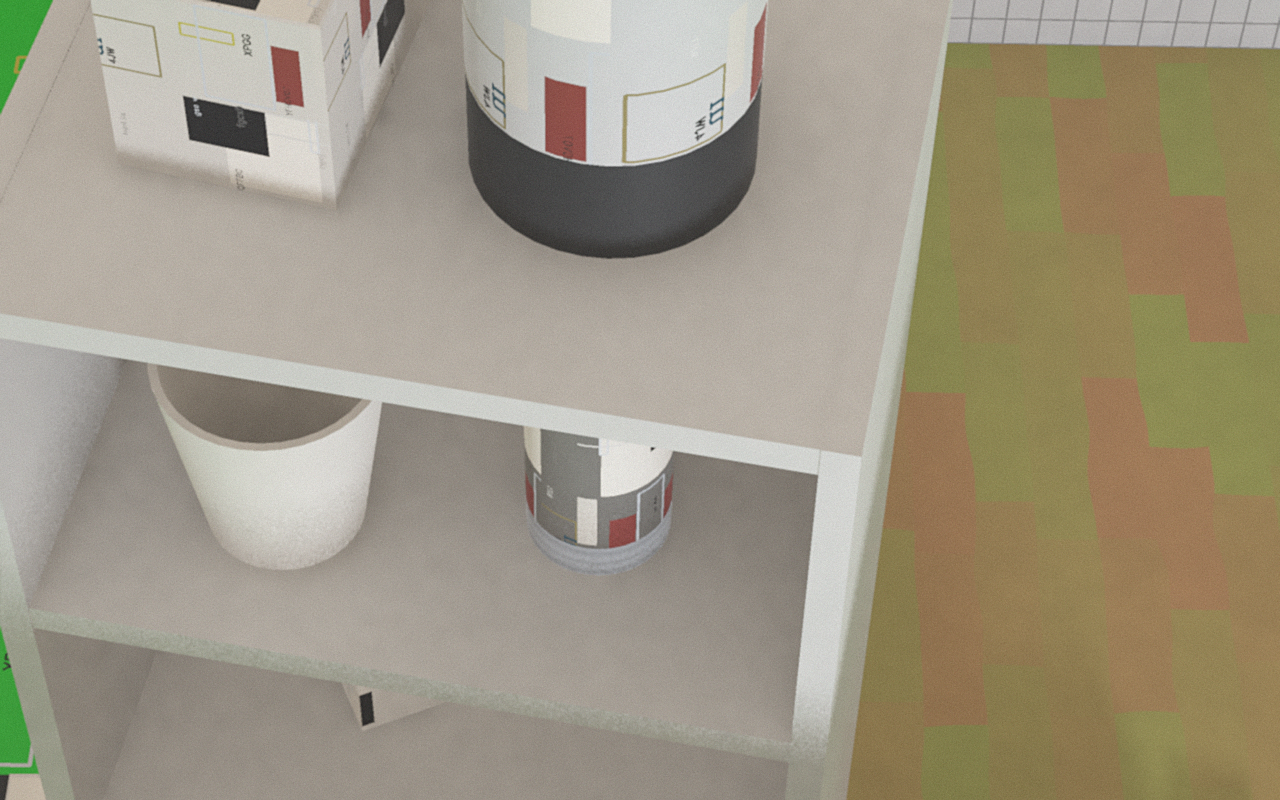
The scene depth at the spot at (1141, 641) is 1.57 m.
The estimated distance from the spot at (914, 727) to the spot at (600, 147) is 0.73 m.
Measured from the camera, the spot at (817, 527) is 0.88 m away.
Between the spot at (914, 727) and the spot at (600, 147), the greater distance from the camera belongs to the spot at (914, 727).
The spot at (1209, 26) has a depth from the camera of 1.83 m.
The camera sees the spot at (1134, 336) at a depth of 1.70 m.
The z-distance from the camera to the spot at (972, 659) is 1.56 m.
Between the spot at (1134, 336) and the spot at (1209, 26), the distance is 0.24 m.
